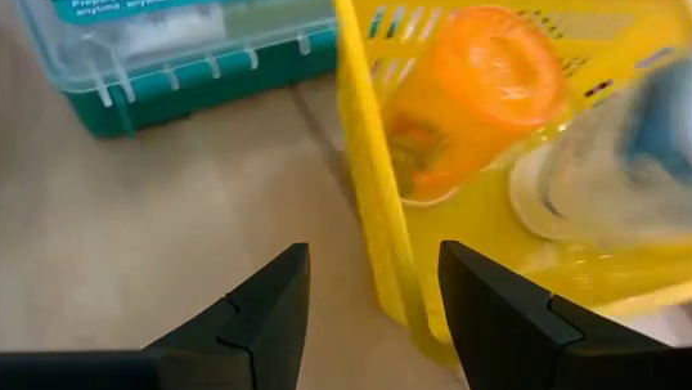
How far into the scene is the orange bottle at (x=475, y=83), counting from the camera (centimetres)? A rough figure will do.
12
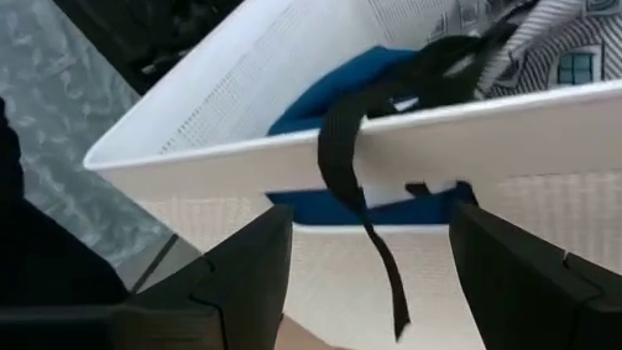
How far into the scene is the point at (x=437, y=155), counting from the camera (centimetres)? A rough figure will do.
10
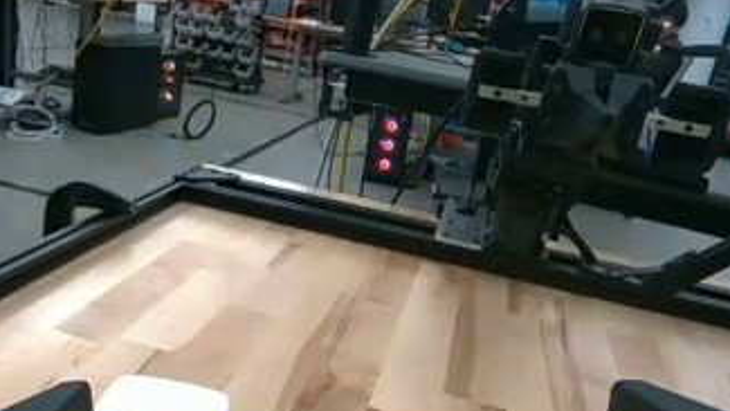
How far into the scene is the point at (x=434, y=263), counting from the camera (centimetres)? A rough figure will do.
74
